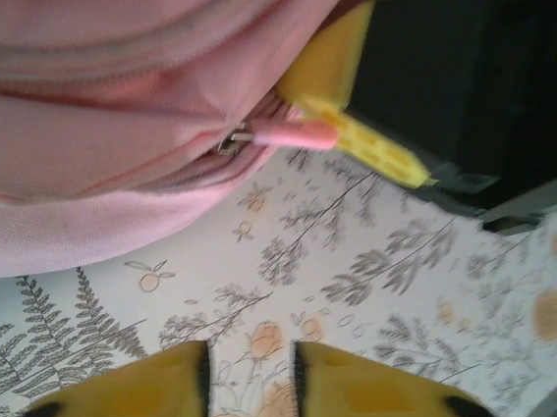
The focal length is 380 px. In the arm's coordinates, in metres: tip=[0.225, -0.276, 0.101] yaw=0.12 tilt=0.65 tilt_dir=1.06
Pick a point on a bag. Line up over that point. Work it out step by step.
Bag: at (86, 191)
Spot straight below the gripper: (174, 305)
Error right in the image ≈ -0.038 m
Error up in the image ≈ 0.042 m
Image right, in the arm's axes = (cos(yaw), sin(yaw)) = (cos(0.12), sin(0.12)) = (0.993, 0.120)
Image up, in the arm's axes = (-sin(yaw), cos(yaw)) = (-0.120, 0.993)
Move = error right × image right + error up × image up = -0.038 × (0.993, 0.120) + 0.042 × (-0.120, 0.993) = (-0.043, 0.037) m
New position = tip + move = (0.225, -0.276) + (-0.043, 0.037) = (0.182, -0.239) m
Length of the move = √((-0.043)² + 0.037²) = 0.057 m
Already lined up (within 0.02 m)? 0.057 ≥ 0.02, so no
